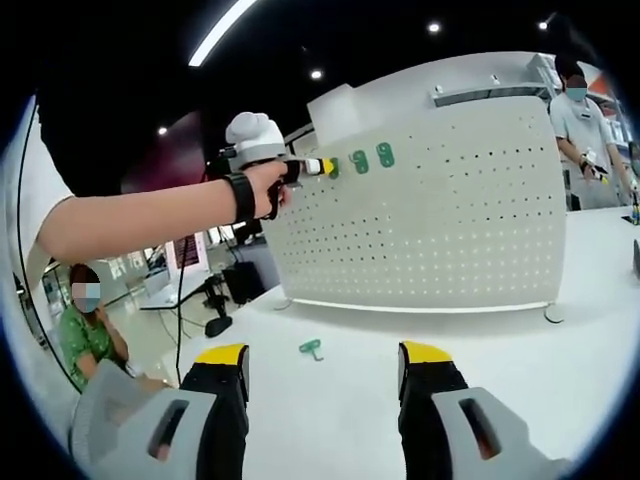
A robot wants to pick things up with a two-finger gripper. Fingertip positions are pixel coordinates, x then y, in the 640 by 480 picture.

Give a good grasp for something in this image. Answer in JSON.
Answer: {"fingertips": [[295, 354], [325, 343]]}

